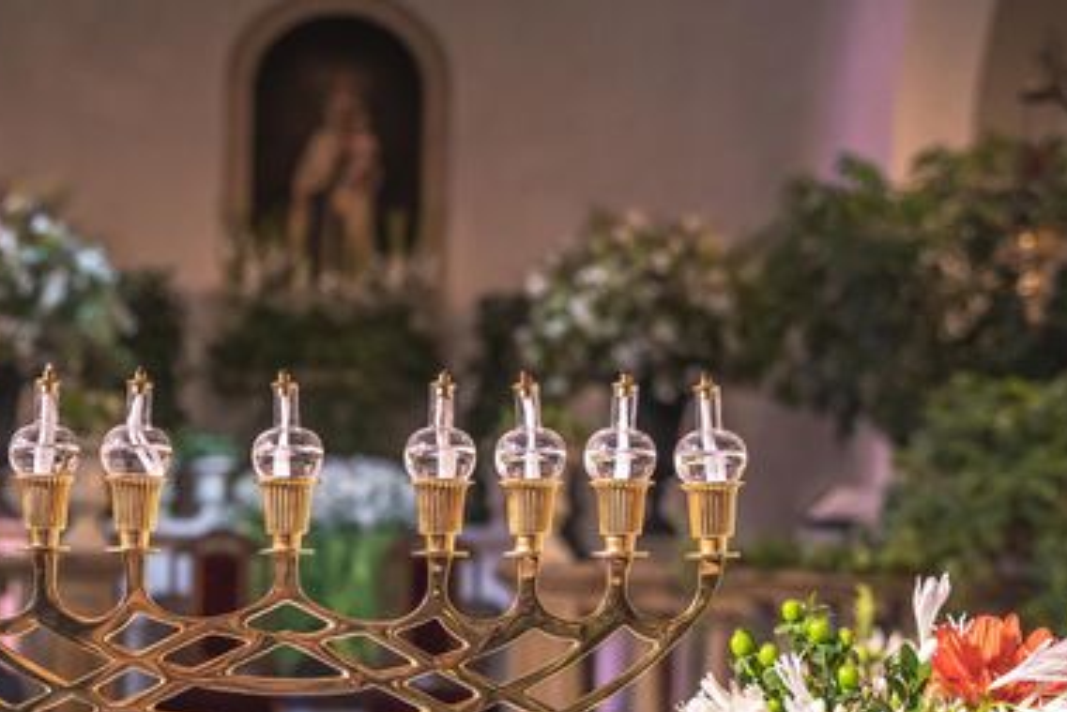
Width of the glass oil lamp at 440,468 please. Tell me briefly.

Looks like 0.03 m.

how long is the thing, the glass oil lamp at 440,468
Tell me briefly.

About 0.08 m, I think.

